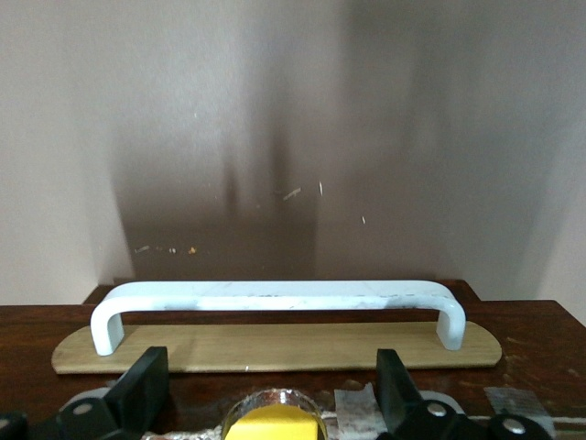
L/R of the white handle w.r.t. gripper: left
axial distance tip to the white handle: 9 mm
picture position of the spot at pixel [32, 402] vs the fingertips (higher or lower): lower
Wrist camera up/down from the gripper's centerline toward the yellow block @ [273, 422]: down
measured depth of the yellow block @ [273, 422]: 135 mm
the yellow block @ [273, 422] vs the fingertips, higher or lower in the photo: lower
